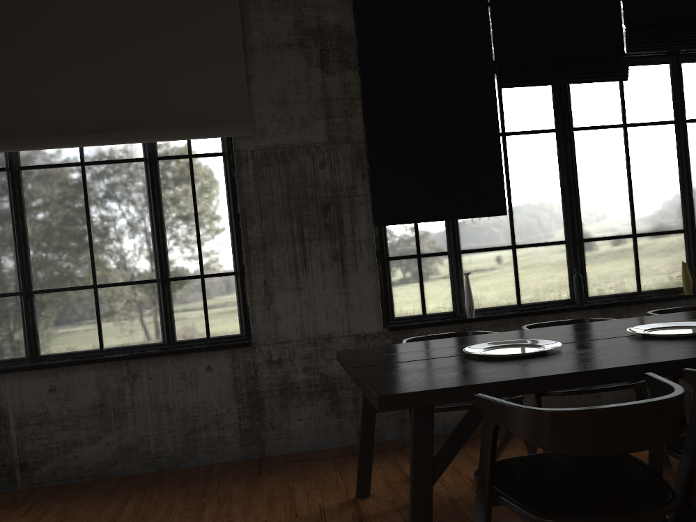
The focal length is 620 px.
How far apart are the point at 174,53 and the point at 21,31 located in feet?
3.97

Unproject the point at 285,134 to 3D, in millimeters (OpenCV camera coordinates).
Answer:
(-539, -1088, 5344)

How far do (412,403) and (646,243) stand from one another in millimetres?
4233

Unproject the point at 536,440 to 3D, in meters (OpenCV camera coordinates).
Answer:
(0.66, 0.63, 2.14)

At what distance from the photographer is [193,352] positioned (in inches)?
203

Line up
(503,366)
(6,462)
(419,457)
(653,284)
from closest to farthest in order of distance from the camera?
(419,457) < (503,366) < (6,462) < (653,284)

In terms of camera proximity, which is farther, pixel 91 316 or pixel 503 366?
pixel 91 316

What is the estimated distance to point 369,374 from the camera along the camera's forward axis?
307 cm

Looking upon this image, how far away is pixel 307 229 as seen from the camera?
210 inches

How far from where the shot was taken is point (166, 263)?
17.3 ft

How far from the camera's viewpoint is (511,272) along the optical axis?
223 inches

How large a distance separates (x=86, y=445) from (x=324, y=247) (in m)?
2.58

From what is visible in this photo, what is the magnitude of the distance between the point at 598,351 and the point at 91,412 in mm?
4005

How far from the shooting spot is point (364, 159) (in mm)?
5423

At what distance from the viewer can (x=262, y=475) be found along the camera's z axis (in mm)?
4761

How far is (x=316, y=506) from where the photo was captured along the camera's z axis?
4022 mm

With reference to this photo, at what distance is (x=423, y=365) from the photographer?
126 inches

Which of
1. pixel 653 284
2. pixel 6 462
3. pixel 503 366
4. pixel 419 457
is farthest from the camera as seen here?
pixel 653 284

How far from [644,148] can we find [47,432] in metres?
5.88

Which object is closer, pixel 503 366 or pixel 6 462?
pixel 503 366

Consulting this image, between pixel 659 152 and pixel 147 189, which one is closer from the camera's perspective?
pixel 147 189

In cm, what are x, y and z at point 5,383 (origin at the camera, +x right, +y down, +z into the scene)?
(-280, 100, 501)

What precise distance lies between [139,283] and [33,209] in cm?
106
